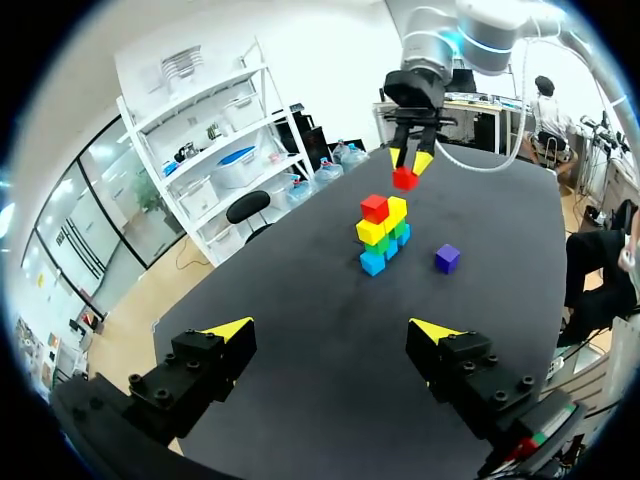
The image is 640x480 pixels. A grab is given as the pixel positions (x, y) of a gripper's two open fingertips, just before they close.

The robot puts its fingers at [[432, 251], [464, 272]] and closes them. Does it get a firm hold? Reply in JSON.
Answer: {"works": true}

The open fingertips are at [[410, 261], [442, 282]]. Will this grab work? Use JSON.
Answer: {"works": false, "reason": "misses"}

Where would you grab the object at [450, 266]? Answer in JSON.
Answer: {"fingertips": [[432, 256], [459, 271]]}

